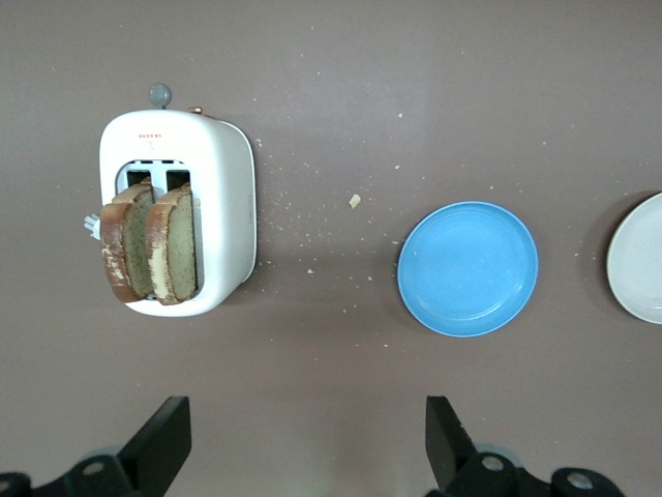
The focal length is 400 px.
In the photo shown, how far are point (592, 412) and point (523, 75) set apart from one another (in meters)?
0.527

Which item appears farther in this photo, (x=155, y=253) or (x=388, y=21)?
(x=388, y=21)

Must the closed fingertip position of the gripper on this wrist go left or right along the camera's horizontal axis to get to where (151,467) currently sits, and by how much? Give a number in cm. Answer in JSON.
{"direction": "left", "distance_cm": 4.5}

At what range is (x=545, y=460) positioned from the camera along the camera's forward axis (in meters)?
0.654

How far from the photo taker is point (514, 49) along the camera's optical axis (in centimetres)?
52.7

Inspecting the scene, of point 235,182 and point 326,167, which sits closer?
point 235,182

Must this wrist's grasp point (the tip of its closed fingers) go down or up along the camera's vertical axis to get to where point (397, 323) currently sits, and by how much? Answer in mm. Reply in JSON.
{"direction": "down", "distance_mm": 45}

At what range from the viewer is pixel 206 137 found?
41.0 cm

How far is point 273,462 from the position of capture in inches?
26.24

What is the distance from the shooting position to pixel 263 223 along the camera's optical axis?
583 mm

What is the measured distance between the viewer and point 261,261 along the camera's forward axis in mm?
595

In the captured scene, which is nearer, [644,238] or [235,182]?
[235,182]

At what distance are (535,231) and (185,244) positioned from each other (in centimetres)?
47.5

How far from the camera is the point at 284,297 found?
60.6 cm

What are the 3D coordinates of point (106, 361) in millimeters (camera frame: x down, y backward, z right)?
(173, -634, -365)

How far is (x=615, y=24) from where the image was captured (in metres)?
0.519

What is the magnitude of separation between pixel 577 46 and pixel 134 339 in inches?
29.96

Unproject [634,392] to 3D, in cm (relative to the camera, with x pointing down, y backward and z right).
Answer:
(22.0, -62.6, 47.2)

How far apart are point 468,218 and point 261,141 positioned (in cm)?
31.1

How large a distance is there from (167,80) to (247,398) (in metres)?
0.488

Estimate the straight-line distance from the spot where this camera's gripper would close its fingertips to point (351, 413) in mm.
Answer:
519

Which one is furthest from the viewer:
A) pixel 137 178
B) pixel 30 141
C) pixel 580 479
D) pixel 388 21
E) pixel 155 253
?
pixel 30 141

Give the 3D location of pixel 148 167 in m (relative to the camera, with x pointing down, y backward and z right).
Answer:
(-0.089, -0.414, -0.193)

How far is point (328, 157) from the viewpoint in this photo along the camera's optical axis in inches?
22.12

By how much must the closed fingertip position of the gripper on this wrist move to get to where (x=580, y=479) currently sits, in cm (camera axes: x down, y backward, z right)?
(-0.9, 7.1, 6.8)

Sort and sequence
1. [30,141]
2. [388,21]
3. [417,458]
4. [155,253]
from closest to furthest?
1. [155,253]
2. [388,21]
3. [30,141]
4. [417,458]

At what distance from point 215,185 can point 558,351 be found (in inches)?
21.87
